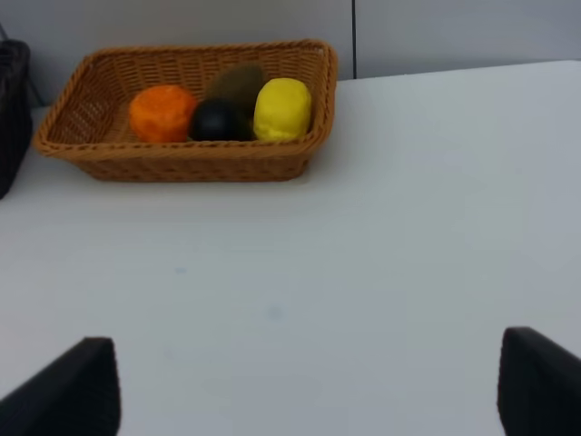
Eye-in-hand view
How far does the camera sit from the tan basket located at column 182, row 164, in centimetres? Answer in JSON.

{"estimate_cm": 53.6}

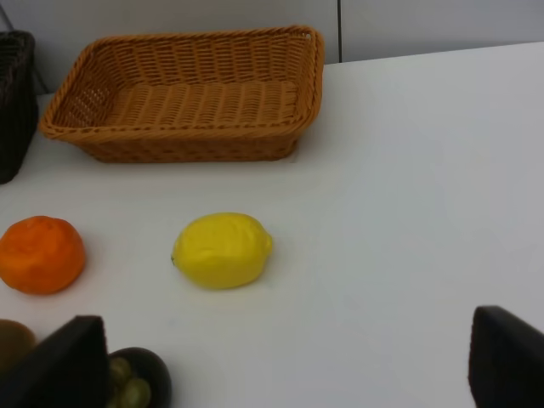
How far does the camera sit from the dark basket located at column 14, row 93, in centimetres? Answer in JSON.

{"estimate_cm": 57.2}

